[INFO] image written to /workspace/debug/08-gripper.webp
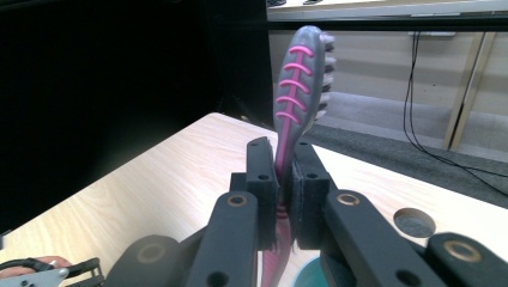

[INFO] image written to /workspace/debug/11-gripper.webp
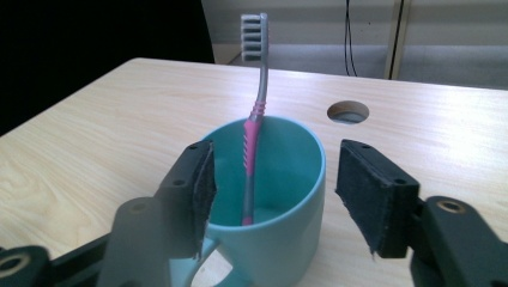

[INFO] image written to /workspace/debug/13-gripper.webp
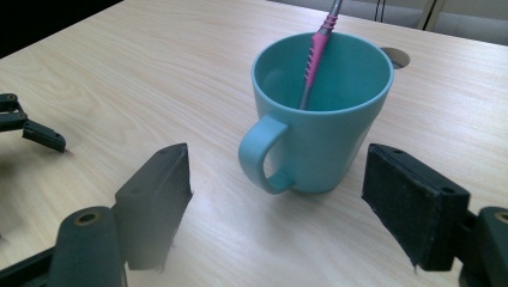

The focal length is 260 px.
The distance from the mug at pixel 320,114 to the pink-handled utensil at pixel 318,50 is 2.7 in.
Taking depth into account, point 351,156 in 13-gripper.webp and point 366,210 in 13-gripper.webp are 2.1 in apart.
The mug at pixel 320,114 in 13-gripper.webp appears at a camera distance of 5.4 in.
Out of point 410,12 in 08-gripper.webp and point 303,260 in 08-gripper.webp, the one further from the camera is point 410,12 in 08-gripper.webp.
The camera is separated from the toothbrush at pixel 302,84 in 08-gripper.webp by 3.1 in.
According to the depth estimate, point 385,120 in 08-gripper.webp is 61.0 in from the camera.
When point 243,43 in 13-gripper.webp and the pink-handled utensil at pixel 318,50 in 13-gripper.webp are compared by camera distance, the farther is point 243,43 in 13-gripper.webp.
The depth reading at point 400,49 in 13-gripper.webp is 13.3 in.
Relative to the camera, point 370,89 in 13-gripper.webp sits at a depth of 7.2 in.
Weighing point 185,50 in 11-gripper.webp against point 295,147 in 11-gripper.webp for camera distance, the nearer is point 295,147 in 11-gripper.webp.
